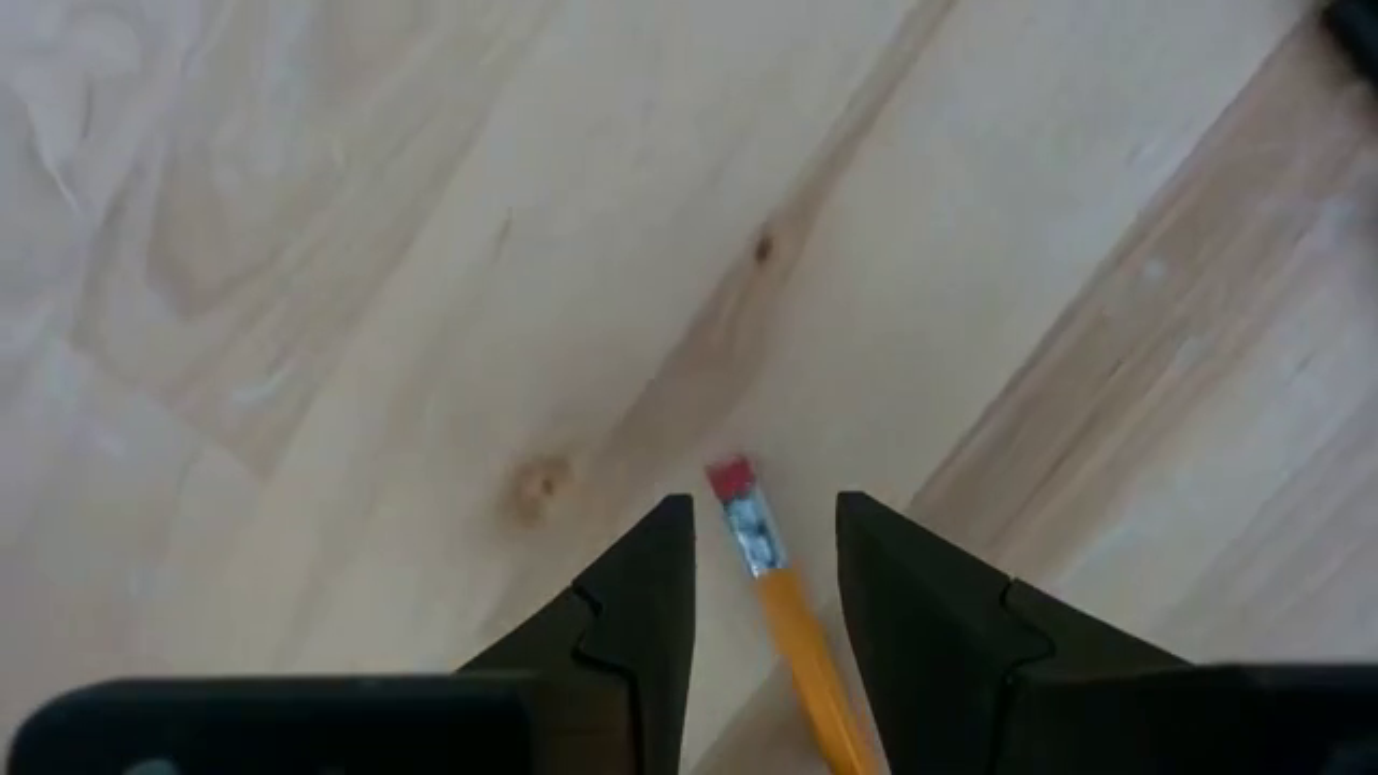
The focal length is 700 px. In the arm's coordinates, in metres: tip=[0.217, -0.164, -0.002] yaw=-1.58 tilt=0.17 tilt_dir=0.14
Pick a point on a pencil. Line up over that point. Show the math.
Pencil: at (780, 614)
Going straight down, the gripper lands at: (754, 490)
Gap right in the image ≈ 0.005 m
Gap up in the image ≈ -0.023 m
Image right, in the arm's axes = (cos(yaw), sin(yaw)) = (cos(-1.58), sin(-1.58)) = (-0.009, -1.000)
Image up, in the arm's axes = (-sin(yaw), cos(yaw)) = (1.000, -0.009)
Move = gap right × image right + gap up × image up = 0.005 × (-0.009, -1.000) + (-0.023) × (1.000, -0.009) = (-0.023, -0.005) m
Target = tip + move = (0.217, -0.164) + (-0.023, -0.005) = (0.194, -0.169) m
Length of the move = √((-0.023)² + (-0.005)²) = 0.024 m
Already lined up (within 0.02 m)? 0.024 ≥ 0.02, so no
